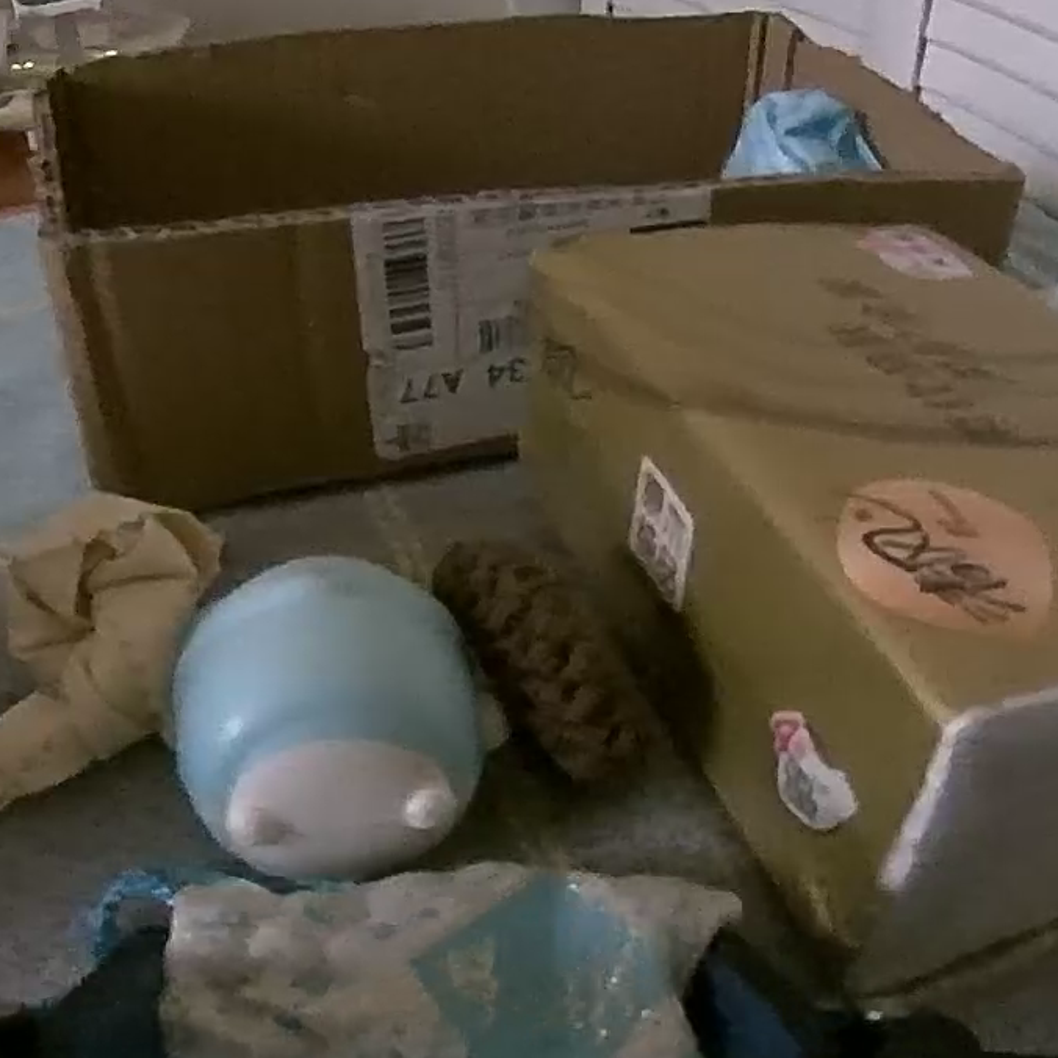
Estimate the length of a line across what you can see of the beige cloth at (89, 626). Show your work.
True size: about 5.5 cm
Opposite edges: (7, 803), (147, 504)
Size in pixels = sqrt((147 - 7)^2 + (803 - 504)^2) = 330 px
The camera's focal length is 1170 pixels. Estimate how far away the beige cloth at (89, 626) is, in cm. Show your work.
Distance from the camera = focal length * true size / size in pixels = 1170 * 5.5 / 330 = 19.5 cm
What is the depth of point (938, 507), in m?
0.144
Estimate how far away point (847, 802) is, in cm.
14.2
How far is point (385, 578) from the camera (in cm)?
16.8
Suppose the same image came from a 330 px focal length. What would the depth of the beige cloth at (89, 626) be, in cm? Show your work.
Distance from the camera = focal length * true size / size in pixels = 330 * 5.5 / 330 = 5.5 cm
